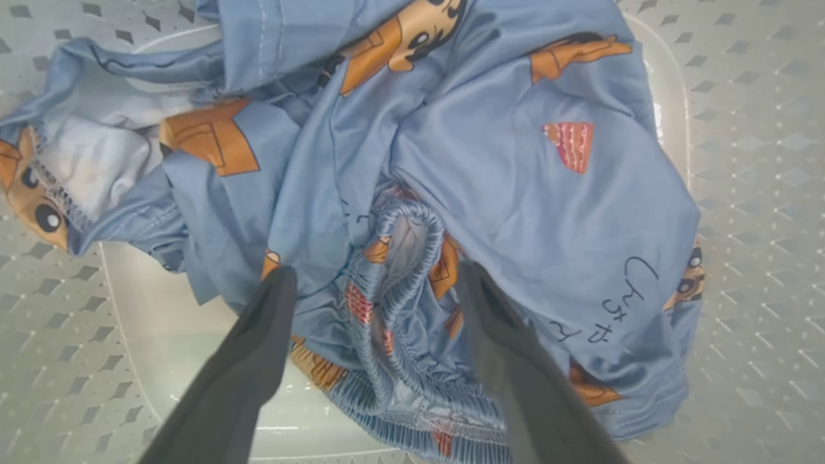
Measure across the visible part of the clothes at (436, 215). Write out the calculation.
Actual size ≈ 22.2 cm
Endpoints: (39, 236), (694, 202)
Size in pixels = √((694 - 39)² + (236 - 202)²) = 656 px
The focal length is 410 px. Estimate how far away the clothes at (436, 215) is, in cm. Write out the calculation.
Distance = focal length · actual size / size in pixels = 410 · 22.2 / 656 = 13.9 cm
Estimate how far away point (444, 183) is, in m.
0.133
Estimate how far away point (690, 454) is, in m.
0.147
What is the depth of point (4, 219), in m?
0.114
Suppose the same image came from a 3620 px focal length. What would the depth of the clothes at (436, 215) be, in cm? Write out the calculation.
Distance = focal length · actual size / size in pixels = 3620 · 22.2 / 656 = 122.5 cm
